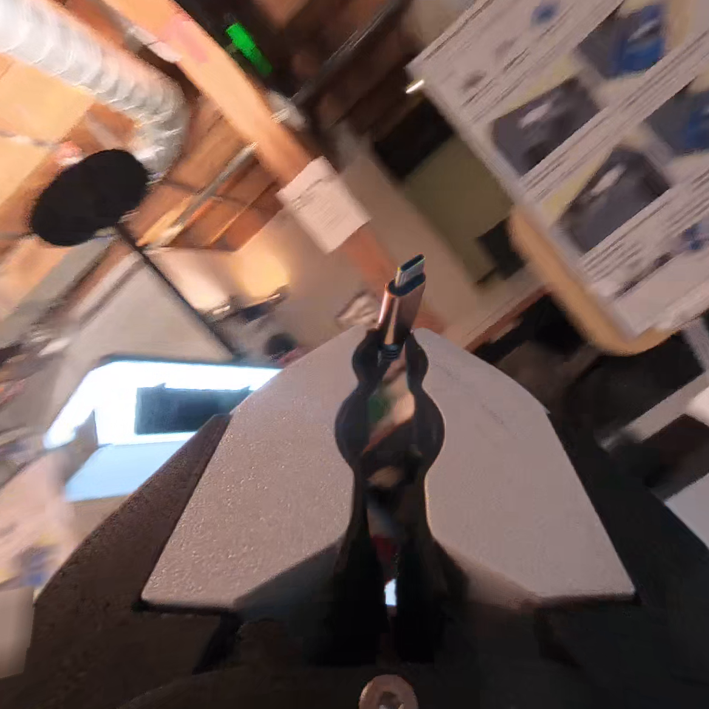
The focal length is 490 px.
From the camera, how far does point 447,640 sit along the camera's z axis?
0.252 meters

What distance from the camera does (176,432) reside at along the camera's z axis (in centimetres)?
59.8

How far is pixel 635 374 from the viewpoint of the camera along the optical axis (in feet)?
7.209

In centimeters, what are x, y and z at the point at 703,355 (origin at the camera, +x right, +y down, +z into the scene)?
(43.0, 0.4, 56.1)

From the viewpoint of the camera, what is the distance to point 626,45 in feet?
1.727

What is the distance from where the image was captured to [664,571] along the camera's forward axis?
6.2 centimetres

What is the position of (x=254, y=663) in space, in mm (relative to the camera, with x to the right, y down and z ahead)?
(-11, 36, 56)

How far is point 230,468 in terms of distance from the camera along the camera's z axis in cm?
8.4

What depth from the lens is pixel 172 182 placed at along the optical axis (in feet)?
14.539

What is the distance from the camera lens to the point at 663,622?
0.056 metres

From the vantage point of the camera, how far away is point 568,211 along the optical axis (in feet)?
1.805

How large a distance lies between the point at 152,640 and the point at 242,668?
13 millimetres

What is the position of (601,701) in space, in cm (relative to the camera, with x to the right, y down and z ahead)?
(2.5, 3.5, 4.6)
